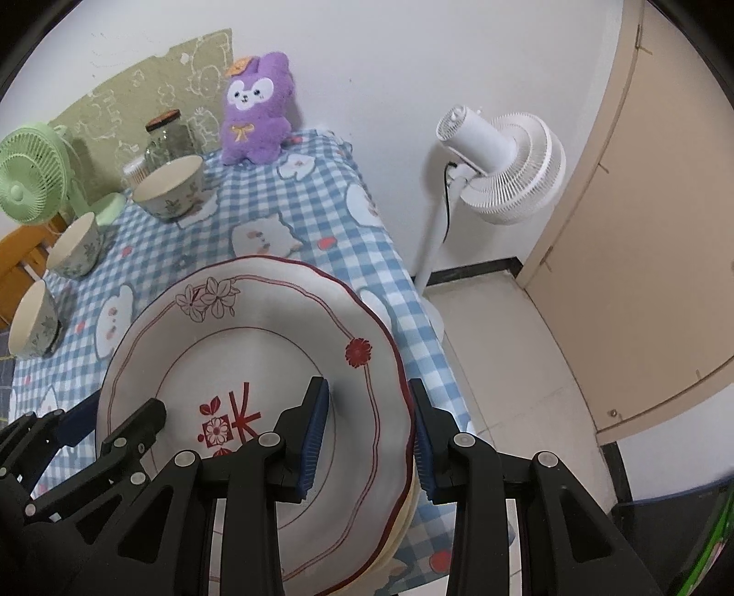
Kindly provide the distance between the spot at pixel (x=359, y=118) and the spot at pixel (x=275, y=354). Report lengths in cm. Digits only. -> 59.5
What is the distance between the camera and the spot at pixel (x=284, y=143) (cm)? Digits only. -> 47.0
Which is closer to the camera if you compare the spot at pixel (x=573, y=165) and the spot at pixel (x=275, y=354)? -> spot at pixel (x=275, y=354)
Let me know the depth of the spot at pixel (x=481, y=246). Report lengths in cm. Digits only. -> 106.8
